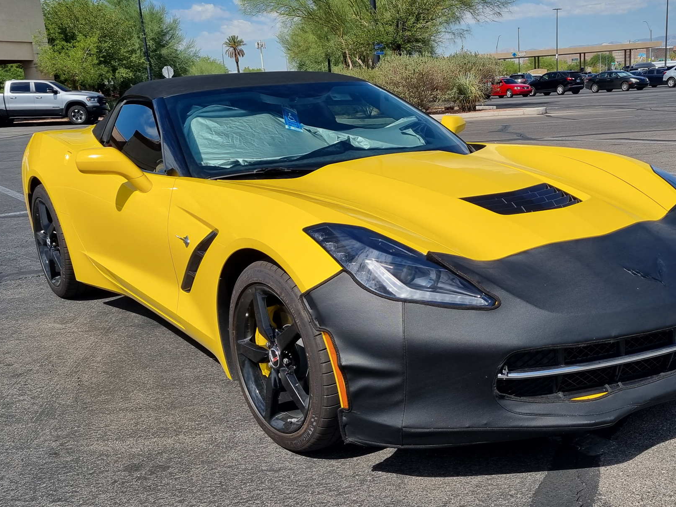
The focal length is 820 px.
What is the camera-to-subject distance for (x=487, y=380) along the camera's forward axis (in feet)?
8.05

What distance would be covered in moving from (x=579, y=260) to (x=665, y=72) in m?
51.1

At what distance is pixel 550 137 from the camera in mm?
15259

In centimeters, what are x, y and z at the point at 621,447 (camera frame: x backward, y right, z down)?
(-277, 99, 68)

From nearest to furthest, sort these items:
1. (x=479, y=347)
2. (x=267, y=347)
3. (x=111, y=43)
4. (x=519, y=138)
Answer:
(x=479, y=347) → (x=267, y=347) → (x=519, y=138) → (x=111, y=43)

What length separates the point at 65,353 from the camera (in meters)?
4.41

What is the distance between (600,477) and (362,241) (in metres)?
1.09

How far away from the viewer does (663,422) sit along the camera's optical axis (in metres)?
2.92

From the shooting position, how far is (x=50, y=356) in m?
4.37

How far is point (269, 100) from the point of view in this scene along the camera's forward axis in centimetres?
406

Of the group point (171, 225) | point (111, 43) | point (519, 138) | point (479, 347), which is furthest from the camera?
point (111, 43)

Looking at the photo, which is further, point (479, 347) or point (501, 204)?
point (501, 204)

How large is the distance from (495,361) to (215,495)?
1046mm

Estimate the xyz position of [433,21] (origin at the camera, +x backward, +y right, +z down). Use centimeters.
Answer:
(-3233, 376, -911)

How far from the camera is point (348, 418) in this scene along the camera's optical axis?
2.61 meters

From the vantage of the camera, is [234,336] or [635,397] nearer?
[635,397]

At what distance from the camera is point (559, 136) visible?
15467 millimetres

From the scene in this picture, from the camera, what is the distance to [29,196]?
5.77 m

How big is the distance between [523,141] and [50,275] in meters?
10.8

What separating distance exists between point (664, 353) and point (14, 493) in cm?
225

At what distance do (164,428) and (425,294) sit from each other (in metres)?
1.40

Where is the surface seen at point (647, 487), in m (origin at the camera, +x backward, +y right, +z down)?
(-2.50, 0.98, 0.74)
